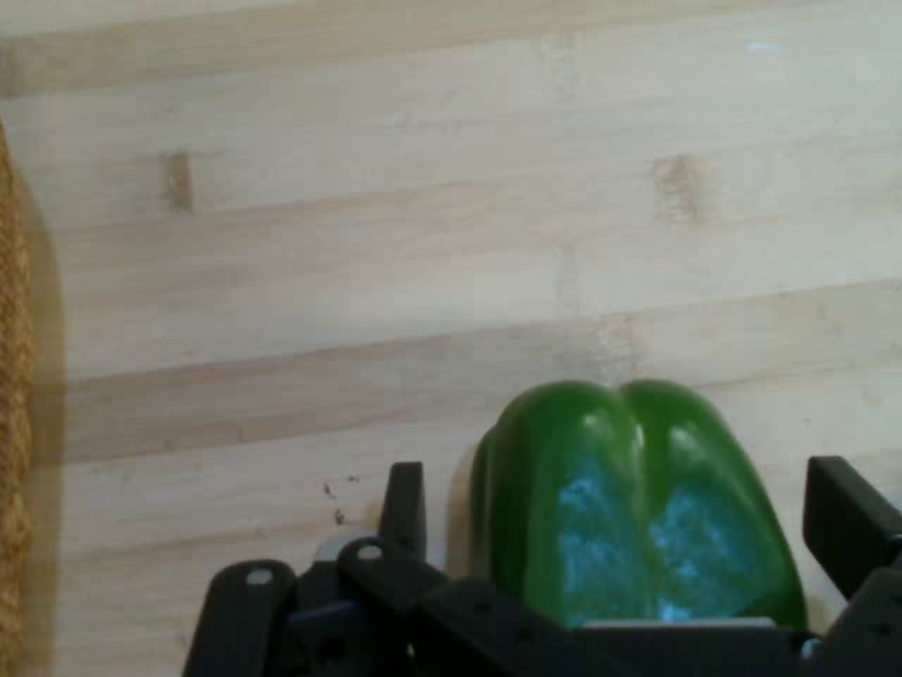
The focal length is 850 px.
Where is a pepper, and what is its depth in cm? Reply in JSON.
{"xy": [622, 507], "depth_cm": 17.3}
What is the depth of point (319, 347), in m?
0.248
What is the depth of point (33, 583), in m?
0.227
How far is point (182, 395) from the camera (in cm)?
24.4
